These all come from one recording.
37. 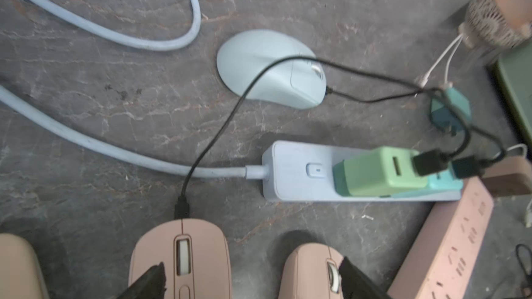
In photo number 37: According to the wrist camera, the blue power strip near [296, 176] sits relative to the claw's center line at 3 millimetres up.
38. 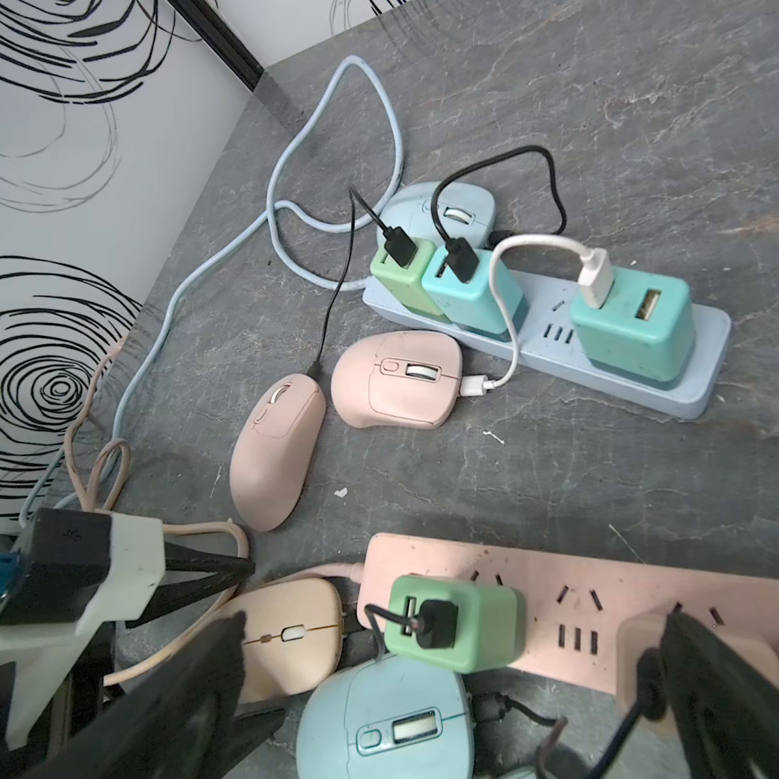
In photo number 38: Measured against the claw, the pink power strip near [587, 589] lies right.
